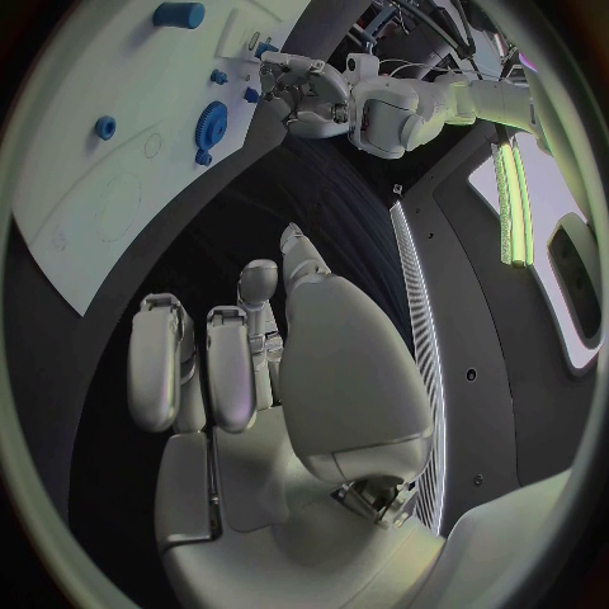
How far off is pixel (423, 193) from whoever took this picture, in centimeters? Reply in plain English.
The camera sees pixel (423, 193) at a depth of 204.2 centimeters.
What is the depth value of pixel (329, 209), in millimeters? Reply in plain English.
Pixel (329, 209) appears at a camera distance of 1198 millimeters.
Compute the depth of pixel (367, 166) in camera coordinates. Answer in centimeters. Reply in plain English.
Relative to the camera, pixel (367, 166) sits at a depth of 236.6 centimeters.
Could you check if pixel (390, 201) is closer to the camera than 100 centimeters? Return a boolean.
false
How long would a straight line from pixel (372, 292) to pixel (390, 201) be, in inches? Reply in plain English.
The direct distance between pixel (372, 292) and pixel (390, 201) works out to 89.2 inches.
